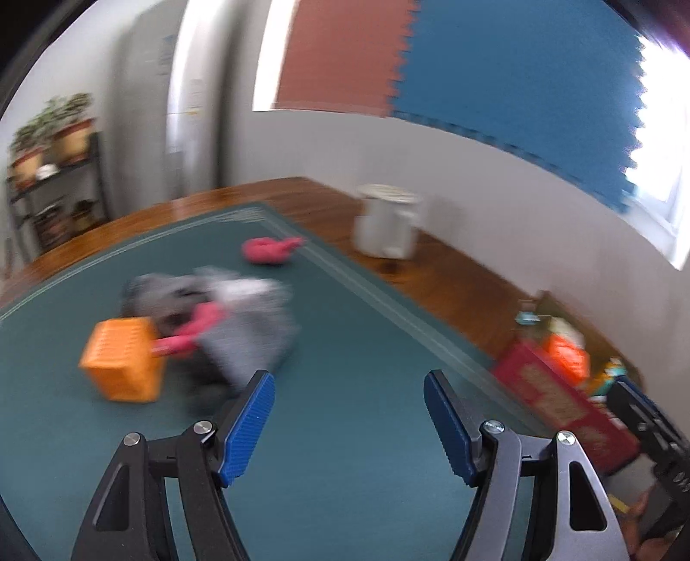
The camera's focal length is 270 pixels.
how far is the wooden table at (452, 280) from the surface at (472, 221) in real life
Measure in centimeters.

14.6

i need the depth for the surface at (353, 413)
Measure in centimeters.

20.0

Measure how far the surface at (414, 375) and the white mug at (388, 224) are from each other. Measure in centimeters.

22.8

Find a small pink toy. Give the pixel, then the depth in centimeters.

(267, 250), 32.5cm

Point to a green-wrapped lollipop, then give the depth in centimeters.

can't see any green-wrapped lollipop

